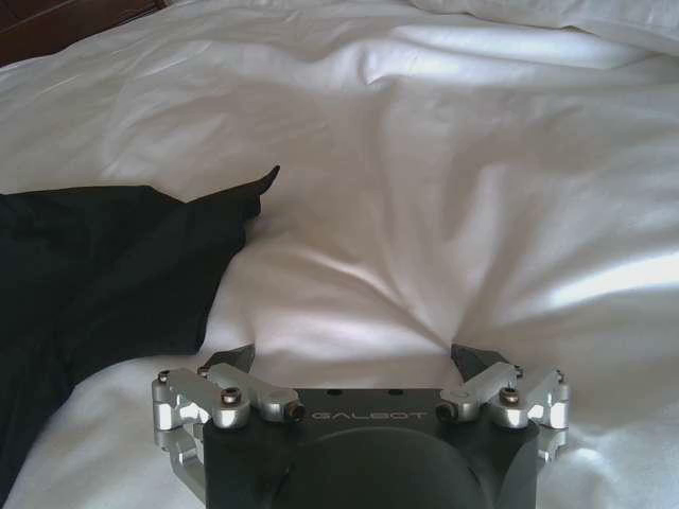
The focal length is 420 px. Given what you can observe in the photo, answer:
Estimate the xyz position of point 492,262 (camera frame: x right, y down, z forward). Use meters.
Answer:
(0.080, 0.002, 0.211)

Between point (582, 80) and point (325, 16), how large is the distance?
16.36 inches

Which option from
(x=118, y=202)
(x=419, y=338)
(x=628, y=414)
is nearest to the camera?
(x=628, y=414)

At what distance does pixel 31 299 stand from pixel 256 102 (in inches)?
11.21

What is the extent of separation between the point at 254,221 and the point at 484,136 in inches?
6.79

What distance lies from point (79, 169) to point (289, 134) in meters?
0.264

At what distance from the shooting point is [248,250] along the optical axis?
0.899ft

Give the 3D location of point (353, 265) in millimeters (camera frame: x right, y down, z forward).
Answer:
(11, 4, 235)

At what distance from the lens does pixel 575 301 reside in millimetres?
184

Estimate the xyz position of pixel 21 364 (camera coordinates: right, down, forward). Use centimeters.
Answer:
(-18.2, 6.2, 23.9)

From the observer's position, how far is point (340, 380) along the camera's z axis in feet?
0.645

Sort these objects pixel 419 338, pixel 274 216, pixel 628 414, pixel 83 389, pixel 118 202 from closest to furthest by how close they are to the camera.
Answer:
pixel 628 414 < pixel 419 338 < pixel 83 389 < pixel 274 216 < pixel 118 202

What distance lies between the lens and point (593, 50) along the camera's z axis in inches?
11.95

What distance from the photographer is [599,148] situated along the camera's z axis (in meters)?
0.228

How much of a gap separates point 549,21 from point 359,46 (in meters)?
0.168

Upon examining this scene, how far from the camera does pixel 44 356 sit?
9.41 inches

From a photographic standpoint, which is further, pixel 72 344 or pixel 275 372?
pixel 72 344

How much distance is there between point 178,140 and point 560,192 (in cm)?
37.2

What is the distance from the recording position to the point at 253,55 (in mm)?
534

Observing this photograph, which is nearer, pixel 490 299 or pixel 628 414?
pixel 628 414

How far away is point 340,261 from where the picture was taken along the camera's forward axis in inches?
9.45

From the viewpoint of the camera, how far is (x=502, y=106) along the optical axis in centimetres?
30.3

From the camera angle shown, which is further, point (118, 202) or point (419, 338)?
point (118, 202)
